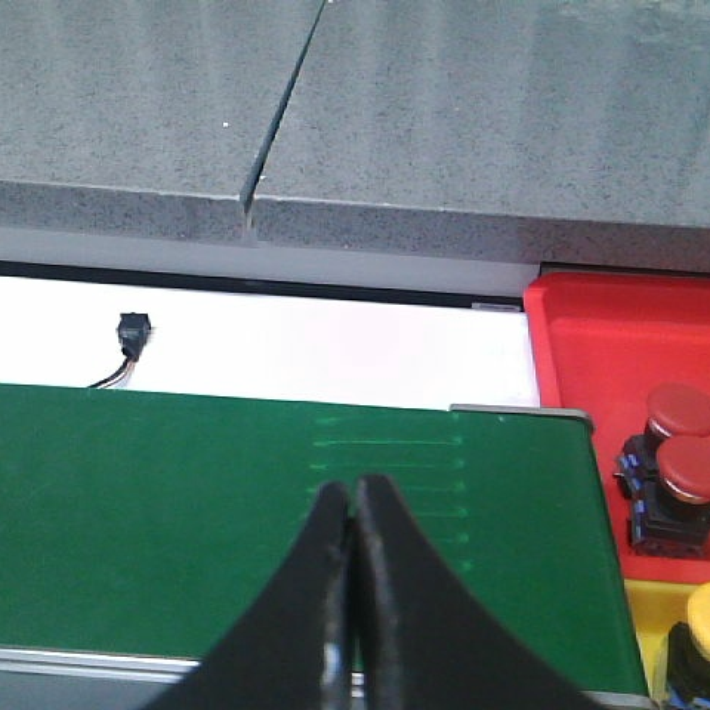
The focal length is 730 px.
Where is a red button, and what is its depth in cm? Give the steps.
Pixel: (695, 466)
Edges: (695, 438), (695, 502)
Size in pixels = 502 - 438 = 64 px
Physical size: about 3.4 cm
Depth = focal length * physical size / size in pixels = 730 * 3.4 / 64 = 38.8 cm
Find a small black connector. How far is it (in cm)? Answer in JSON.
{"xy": [133, 326], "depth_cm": 53.7}
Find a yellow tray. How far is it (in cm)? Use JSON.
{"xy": [656, 602], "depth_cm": 37.5}
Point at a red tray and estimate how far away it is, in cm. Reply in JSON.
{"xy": [613, 336], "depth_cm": 55.4}
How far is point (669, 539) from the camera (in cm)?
39.0
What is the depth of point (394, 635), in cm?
7.2
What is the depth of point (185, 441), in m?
0.386
